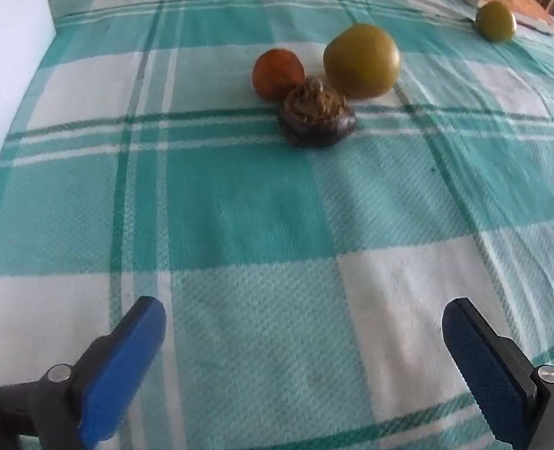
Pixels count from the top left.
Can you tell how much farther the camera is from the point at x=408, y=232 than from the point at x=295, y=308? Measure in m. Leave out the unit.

0.023

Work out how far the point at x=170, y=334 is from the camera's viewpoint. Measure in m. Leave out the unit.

0.131

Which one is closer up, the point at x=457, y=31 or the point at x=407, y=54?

point at x=407, y=54

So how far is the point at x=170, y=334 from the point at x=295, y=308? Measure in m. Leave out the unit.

0.053

